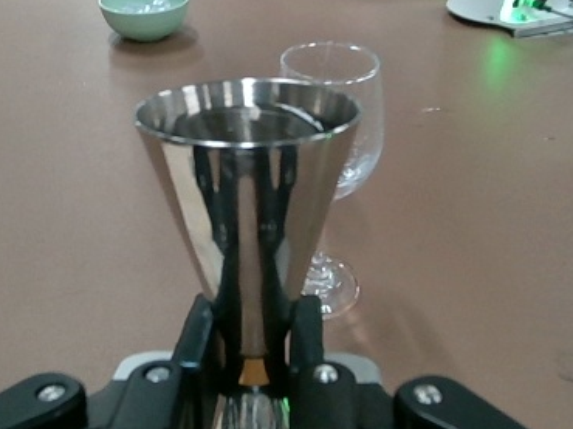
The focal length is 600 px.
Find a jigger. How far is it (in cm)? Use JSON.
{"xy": [248, 151], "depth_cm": 10.3}
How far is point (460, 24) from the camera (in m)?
0.984
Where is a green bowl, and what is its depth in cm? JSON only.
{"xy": [149, 22], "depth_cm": 86.1}
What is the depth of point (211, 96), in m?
0.139
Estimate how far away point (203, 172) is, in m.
0.107
